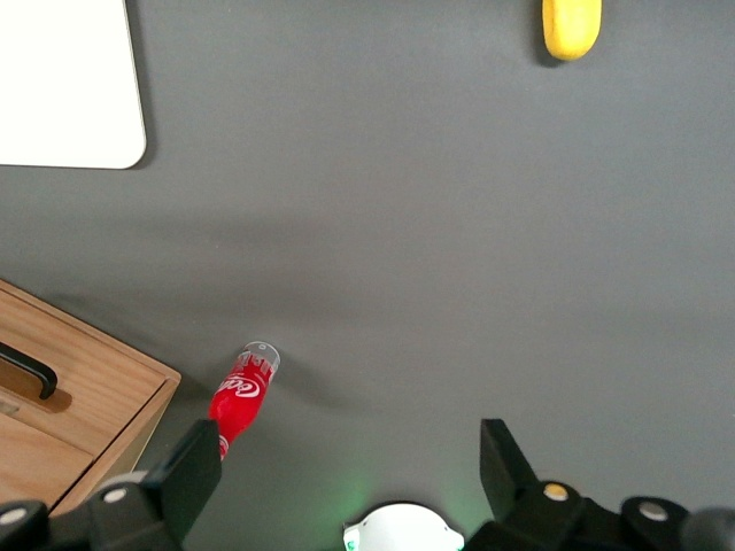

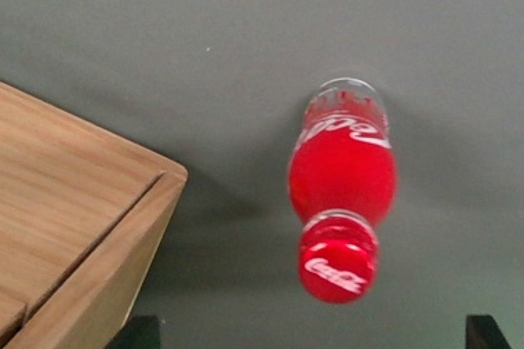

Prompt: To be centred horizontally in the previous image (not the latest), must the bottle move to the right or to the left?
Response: Right

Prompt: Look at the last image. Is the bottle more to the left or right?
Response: Right

